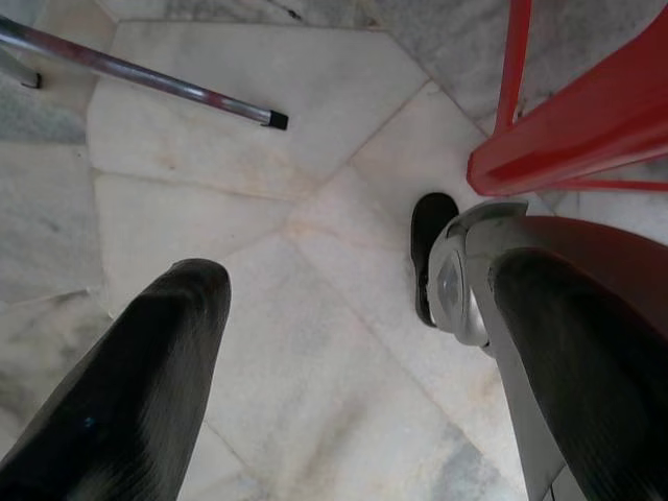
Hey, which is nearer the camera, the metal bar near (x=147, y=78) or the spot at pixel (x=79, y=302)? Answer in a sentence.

The metal bar near (x=147, y=78) and the spot at pixel (x=79, y=302) differ in depth, and the closer of them is the metal bar near (x=147, y=78).

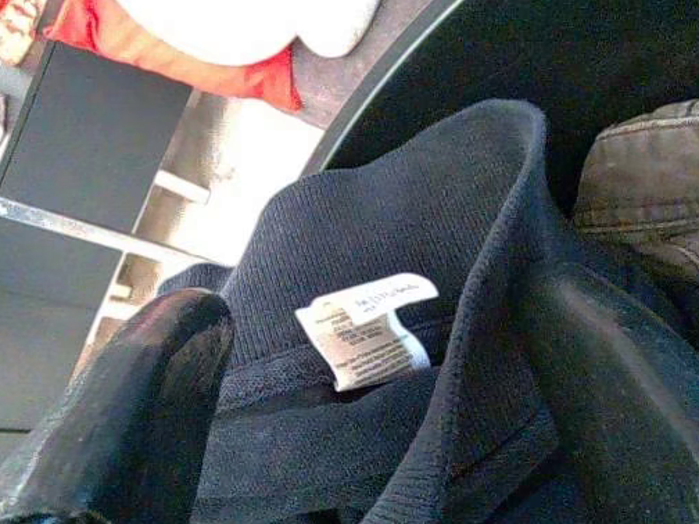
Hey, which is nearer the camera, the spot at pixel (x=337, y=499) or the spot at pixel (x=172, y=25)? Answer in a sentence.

The spot at pixel (x=337, y=499) and the spot at pixel (x=172, y=25) differ in depth, and the closer of them is the spot at pixel (x=337, y=499).

